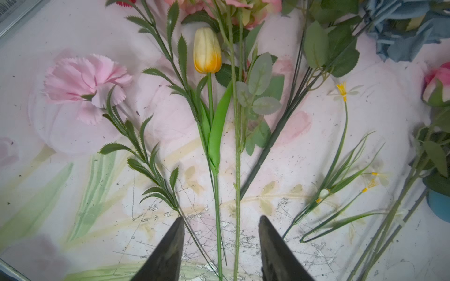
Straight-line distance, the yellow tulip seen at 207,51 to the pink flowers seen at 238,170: 0.133 m.
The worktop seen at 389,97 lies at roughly 0.241 m from the camera.
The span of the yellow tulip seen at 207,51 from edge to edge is 0.031 m.
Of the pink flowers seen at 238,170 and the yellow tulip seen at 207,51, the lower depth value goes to the yellow tulip.
